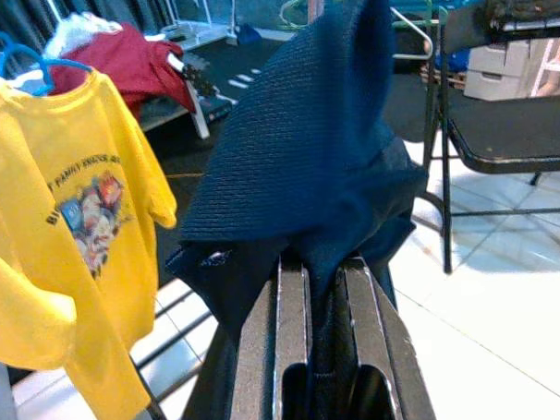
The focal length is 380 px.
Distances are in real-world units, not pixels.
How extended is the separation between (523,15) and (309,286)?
1111 millimetres

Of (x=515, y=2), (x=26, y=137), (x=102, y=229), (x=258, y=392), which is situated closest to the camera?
(x=258, y=392)

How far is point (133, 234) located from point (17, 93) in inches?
12.52

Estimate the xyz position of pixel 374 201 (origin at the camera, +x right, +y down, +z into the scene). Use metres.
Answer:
(0.027, -0.002, 0.105)

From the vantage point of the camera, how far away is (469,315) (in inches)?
40.24

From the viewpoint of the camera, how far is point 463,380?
2.907 ft

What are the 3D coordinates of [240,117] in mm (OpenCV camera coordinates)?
(-10, -24, 98)

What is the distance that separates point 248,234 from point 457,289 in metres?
1.166

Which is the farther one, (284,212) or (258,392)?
(284,212)

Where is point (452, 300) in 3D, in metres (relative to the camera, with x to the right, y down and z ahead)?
(0.497, 0.261, 1.069)

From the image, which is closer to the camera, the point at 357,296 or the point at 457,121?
the point at 357,296

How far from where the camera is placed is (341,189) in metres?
0.097

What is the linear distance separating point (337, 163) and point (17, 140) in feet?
1.478

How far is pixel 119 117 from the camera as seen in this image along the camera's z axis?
594mm

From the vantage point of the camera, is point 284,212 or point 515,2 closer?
point 284,212

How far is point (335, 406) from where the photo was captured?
2.86 inches

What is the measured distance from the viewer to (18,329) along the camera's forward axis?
16.42 inches

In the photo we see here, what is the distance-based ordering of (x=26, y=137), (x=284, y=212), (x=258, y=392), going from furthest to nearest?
(x=26, y=137), (x=284, y=212), (x=258, y=392)

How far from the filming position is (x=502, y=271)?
1.135 m

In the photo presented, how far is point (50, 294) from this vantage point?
45.6 centimetres

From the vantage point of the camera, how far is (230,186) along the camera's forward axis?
0.312 ft

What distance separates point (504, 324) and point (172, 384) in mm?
886

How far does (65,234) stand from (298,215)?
1.594ft
